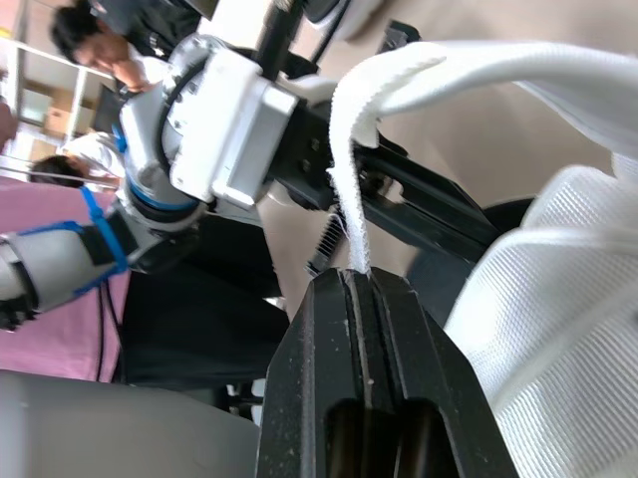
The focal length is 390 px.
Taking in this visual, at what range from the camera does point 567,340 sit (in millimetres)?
98

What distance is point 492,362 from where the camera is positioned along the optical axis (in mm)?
115

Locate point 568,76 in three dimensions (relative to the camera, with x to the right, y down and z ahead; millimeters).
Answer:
(47, -32, 73)

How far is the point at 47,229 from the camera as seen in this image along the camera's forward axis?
299 millimetres

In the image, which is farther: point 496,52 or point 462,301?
point 462,301

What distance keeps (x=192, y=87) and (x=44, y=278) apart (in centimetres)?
19.7

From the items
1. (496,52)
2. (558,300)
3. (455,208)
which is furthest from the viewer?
(455,208)

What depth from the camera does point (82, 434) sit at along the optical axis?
0.739 ft

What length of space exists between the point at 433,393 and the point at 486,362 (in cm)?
7.0

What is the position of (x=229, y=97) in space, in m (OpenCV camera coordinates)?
(-0.028, -0.045, 0.122)

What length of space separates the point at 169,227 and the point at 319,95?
184 mm

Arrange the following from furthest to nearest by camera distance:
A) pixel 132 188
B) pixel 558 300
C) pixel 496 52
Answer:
pixel 132 188 → pixel 558 300 → pixel 496 52

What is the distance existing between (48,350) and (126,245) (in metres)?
0.39

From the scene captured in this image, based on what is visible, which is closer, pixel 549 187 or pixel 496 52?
pixel 496 52

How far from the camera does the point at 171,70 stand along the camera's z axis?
0.648 feet

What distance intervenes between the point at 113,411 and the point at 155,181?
0.491ft

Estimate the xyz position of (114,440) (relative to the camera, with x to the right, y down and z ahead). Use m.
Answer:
(-0.124, 0.120, 0.234)

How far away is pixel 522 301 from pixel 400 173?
0.07 m

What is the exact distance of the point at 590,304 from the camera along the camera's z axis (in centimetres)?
9.8

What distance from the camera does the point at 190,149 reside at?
0.13 m

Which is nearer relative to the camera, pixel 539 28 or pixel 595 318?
pixel 595 318

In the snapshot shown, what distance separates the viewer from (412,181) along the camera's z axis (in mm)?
160

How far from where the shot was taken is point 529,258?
0.12 meters
